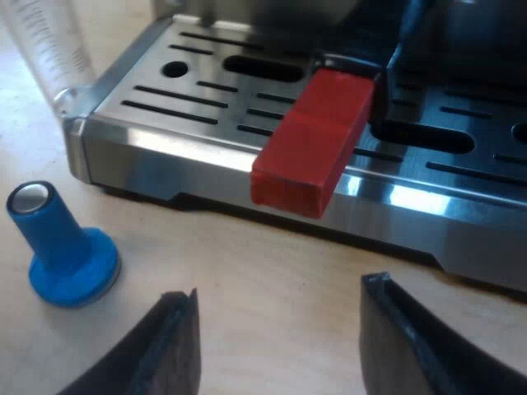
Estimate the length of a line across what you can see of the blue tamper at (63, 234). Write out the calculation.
Real span ≈ 7.4 cm
Edges: (46, 182), (86, 304)
Apparent span = √((86 − 46)² + (304 − 182)²) = 128 px
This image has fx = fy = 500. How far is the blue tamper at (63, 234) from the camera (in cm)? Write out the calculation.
Distance from the camera = focal length × real span / apparent span = 500 × 7.4 / 128 = 28.9 cm
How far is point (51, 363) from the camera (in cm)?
27.1
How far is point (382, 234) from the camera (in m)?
0.273
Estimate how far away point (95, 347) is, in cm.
27.6
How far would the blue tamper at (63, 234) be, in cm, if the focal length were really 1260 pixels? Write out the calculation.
Distance from the camera = focal length × real span / apparent span = 1260 × 7.4 / 128 = 72.8 cm
